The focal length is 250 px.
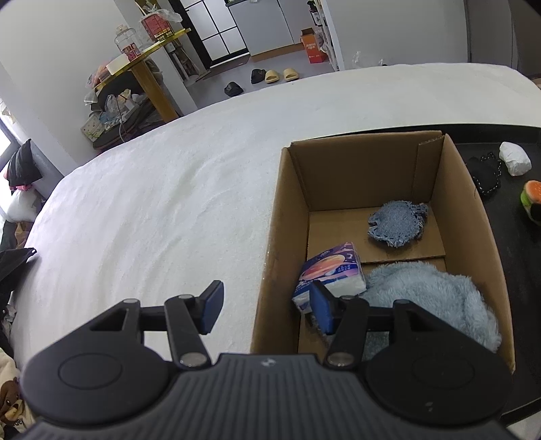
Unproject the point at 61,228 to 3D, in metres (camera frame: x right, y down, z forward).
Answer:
(-0.656, 0.008, 0.602)

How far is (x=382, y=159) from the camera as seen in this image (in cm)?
21.2

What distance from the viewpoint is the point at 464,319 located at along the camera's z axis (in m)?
0.10

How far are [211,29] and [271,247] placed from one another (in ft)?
10.67

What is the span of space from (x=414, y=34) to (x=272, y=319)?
166.5 cm

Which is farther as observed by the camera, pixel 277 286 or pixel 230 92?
pixel 230 92

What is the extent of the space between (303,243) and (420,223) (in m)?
0.12

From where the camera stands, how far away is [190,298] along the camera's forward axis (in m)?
0.10

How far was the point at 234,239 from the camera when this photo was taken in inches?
12.66

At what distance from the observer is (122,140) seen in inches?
45.40

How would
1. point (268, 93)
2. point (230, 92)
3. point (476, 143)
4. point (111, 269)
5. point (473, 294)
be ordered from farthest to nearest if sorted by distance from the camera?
1. point (230, 92)
2. point (268, 93)
3. point (111, 269)
4. point (476, 143)
5. point (473, 294)

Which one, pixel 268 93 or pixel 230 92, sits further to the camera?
pixel 230 92

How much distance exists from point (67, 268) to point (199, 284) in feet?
1.38

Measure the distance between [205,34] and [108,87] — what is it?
1885 millimetres

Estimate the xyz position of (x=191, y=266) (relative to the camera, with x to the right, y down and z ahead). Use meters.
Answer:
(-0.100, 0.054, 0.319)

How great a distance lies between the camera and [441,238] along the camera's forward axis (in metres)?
0.20

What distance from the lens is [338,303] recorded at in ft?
0.32

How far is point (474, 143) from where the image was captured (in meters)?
0.26

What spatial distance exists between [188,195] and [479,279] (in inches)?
16.60

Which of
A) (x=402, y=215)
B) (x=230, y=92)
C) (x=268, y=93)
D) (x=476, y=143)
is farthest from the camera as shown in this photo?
(x=230, y=92)

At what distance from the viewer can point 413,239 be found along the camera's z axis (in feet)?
0.68

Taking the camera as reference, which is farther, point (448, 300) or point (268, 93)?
point (268, 93)

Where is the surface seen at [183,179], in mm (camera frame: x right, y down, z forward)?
(-162, -90, 463)
